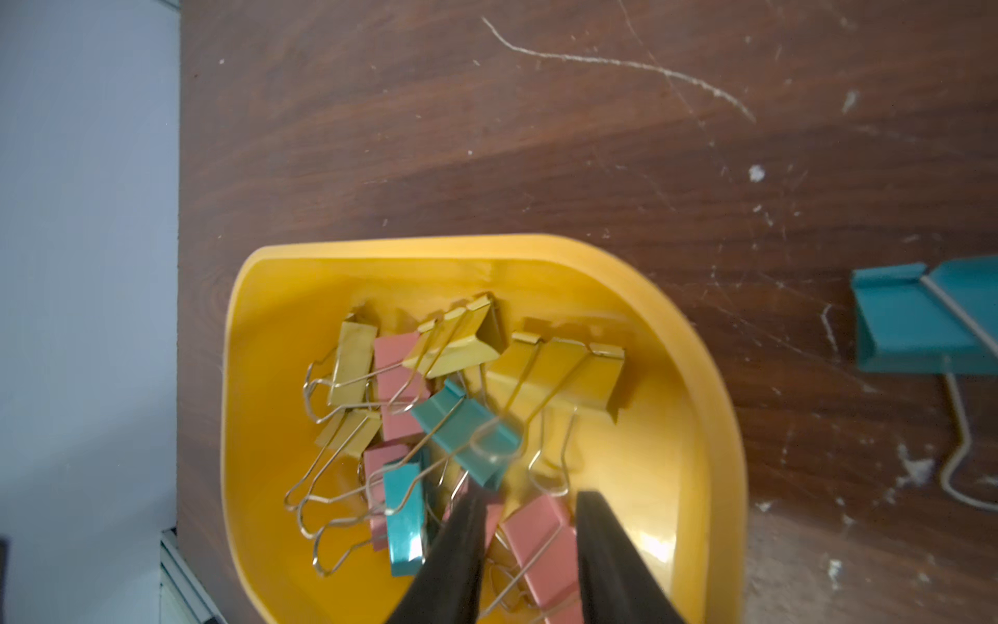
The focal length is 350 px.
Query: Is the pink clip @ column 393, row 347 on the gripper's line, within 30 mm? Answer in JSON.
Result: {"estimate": false}
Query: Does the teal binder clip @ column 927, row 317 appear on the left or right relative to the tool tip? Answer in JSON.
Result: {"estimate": "right"}
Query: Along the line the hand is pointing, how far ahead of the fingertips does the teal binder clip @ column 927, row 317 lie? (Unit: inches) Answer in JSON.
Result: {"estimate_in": 0.7}
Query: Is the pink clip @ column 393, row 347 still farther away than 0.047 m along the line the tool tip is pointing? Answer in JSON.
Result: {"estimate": true}
